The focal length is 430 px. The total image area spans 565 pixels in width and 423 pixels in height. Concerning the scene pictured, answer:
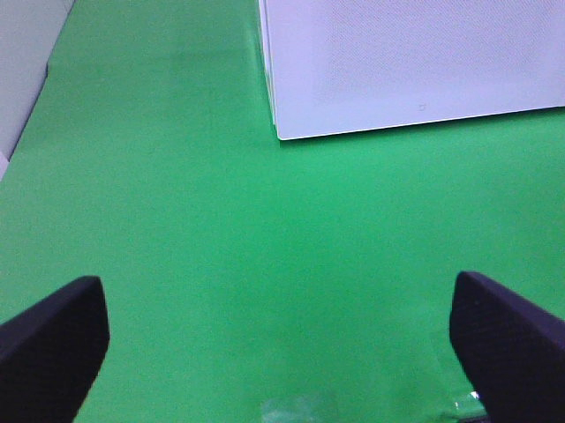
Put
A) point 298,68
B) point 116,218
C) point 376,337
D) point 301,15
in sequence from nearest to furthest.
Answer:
1. point 376,337
2. point 301,15
3. point 298,68
4. point 116,218

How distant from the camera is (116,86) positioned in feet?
2.185

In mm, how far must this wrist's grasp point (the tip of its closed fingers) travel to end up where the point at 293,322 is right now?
286

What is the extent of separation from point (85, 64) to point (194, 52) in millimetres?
178

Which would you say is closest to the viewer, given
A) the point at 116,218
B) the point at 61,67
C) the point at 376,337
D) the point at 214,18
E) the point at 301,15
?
the point at 376,337

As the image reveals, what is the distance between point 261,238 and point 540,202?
297 millimetres

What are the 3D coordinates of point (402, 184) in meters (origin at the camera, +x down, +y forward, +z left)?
(-0.009, 0.494, -0.137)

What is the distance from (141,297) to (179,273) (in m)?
0.041

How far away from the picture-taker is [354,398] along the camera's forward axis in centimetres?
34.7

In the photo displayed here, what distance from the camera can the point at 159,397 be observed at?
0.359 metres

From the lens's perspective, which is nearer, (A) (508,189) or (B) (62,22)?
(A) (508,189)

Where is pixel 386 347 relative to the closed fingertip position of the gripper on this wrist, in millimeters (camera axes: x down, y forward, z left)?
(101, 252, -90)

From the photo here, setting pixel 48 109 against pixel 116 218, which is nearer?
pixel 116 218

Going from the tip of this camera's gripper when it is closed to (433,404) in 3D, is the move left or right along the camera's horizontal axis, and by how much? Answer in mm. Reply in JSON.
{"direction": "right", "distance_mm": 118}

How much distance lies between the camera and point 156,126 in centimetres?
59.6

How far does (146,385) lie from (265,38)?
1.127ft

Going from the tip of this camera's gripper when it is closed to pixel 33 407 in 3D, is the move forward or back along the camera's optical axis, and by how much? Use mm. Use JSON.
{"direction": "back", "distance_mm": 34}

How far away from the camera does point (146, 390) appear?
0.363 metres

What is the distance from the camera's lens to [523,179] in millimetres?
486

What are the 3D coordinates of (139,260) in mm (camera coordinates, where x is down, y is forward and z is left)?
(70, 451, 145)

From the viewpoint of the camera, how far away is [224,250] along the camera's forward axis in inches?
17.77

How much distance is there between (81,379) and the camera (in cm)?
10.6

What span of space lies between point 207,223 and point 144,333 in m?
0.131

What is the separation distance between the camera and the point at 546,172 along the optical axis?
0.490m

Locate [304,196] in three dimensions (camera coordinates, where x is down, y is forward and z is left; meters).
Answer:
(0.004, 0.494, -0.027)

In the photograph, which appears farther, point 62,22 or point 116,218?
point 62,22

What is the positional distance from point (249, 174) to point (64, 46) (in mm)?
469
